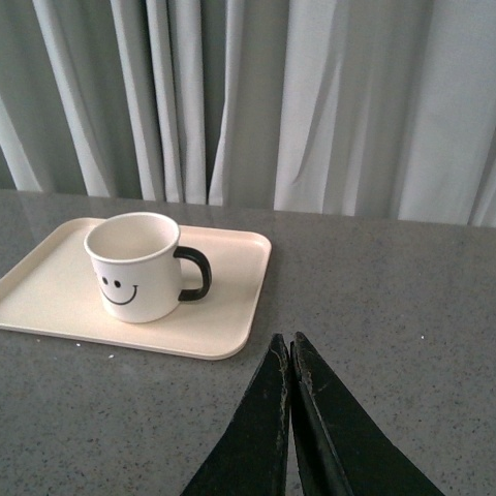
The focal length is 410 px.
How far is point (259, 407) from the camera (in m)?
0.072
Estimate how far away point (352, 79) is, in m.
0.513
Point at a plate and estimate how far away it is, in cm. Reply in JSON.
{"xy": [37, 288], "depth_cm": 48.6}
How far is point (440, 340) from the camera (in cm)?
41.9
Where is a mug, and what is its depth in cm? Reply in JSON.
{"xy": [135, 268], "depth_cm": 38.6}
